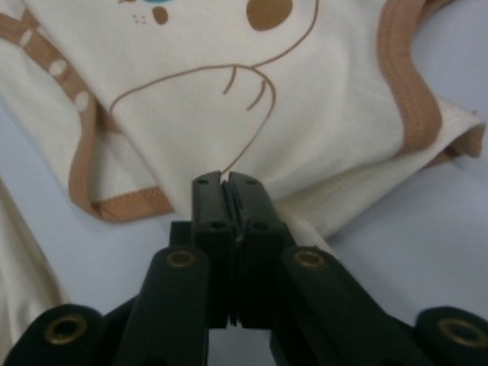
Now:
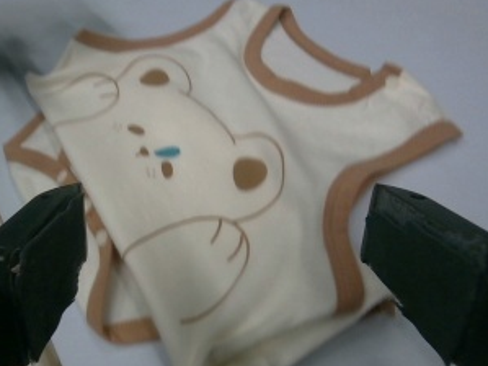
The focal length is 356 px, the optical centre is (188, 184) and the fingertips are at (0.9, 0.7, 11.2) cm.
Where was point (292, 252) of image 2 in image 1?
[335, 88]
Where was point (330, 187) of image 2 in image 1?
[386, 2]
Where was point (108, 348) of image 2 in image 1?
[100, 228]
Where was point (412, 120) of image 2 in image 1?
out of view
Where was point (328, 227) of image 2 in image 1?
[385, 51]
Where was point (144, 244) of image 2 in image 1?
[137, 92]
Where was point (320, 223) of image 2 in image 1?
[374, 47]
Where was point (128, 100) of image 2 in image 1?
out of view
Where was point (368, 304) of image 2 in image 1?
[444, 139]
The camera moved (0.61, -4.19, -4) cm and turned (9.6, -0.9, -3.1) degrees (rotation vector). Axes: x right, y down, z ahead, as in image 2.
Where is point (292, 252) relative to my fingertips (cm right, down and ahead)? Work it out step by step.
Same point in image 1: (335, 88)
Lens distortion: small
Corrected for the turn = (335, 88) rotated by (-9.6, 0.9, 3.1) degrees = (341, 157)
Disparity in y = 157 - 252 = -95 px
Pixels from centre = 157 - 184 = -27 px
Depth = (focal length * move down - pixels from centre * move ahead) / disparity = (356 * (-4.19) - (-27) * (-4)) / (-95) = (-1491.64 - 108) / (-95) = -1599.64 / (-95) = 16.8 cm
Right of the camera = (x - centre x) * depth / focal length = (292 - 188) * 16.8 / 356 = 4.9 cm
Down from the camera = (y - centre y) * depth / focal length = (252 - 184) * 16.8 / 356 = 3.2 cm
Offset = (right, down, depth) - fingertips = (4.9, 3.2, 16.8) - (0.9, 0.7, 11.2) = (4.0, 2.5, 5.6) cm
Would the fingertips close on that exact spot? no
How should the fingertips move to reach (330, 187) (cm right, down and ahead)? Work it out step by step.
Same point in image 1: (386, 2)
Lens distortion: small
Corrected for the turn = (386, 2) rotated by (-9.6, 0.9, 3.1) degrees = (388, 81)
Disparity in y = 81 - 187 = -106 px
Pixels from centre = 81 - 184 = -103 px
Depth = (focal length * move down - pixels from centre * move ahead) / disparity = (356 * (-4.19) - (-103) * (-4)) / (-106) = (-1491.64 - 412) / (-106) = -1903.64 / (-106) = 18.0 cm
Right of the camera = (x - centre x) * depth / focal length = (330 - 188) * 18.0 / 356 = 7.2 cm
Down from the camera = (y - centre y) * depth / focal length = (187 - 184) * 18.0 / 356 = 0.2 cm
Offset = (right, down, depth) - fingertips = (7.2, 0.2, 18.0) - (0.9, 0.7, 11.2) = (6.3, -0.5, 6.8) cm
Would the fingertips close on that exact spot? no
